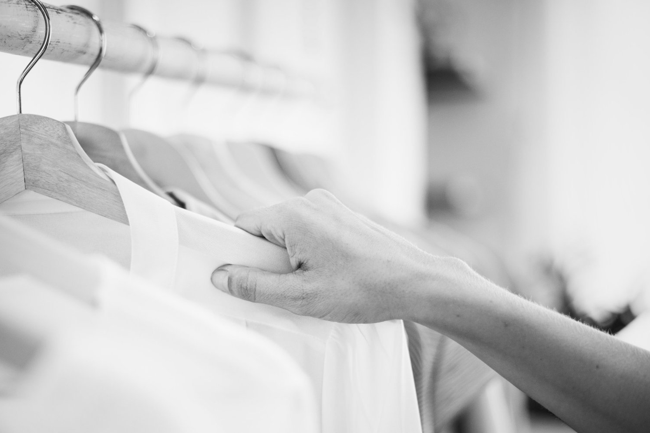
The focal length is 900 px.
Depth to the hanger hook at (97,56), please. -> 70.0 cm from the camera.
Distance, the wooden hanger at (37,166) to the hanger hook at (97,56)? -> Just about 13.9 cm.
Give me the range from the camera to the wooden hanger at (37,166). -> The wooden hanger at (37,166) sits about 60.5 cm away.
